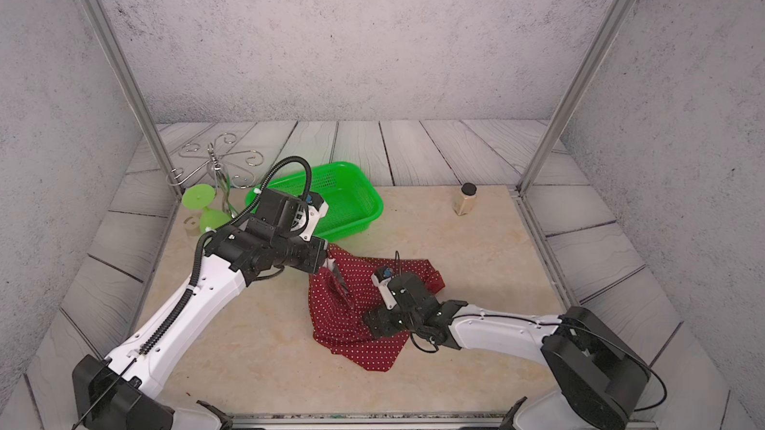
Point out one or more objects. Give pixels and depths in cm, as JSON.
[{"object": "small clear glass cup", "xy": [192, 227], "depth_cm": 99.9}, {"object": "small spice jar black lid", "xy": [463, 207], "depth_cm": 112.4}]
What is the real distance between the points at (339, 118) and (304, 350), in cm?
64.8
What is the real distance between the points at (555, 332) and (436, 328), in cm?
20.7
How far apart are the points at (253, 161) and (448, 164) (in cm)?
65.0
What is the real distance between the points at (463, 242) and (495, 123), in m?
0.368
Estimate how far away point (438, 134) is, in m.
1.122
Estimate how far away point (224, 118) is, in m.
1.074
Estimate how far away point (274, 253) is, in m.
0.562
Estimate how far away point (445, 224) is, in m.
1.136
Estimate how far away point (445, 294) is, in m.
0.971
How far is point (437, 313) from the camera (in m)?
0.675
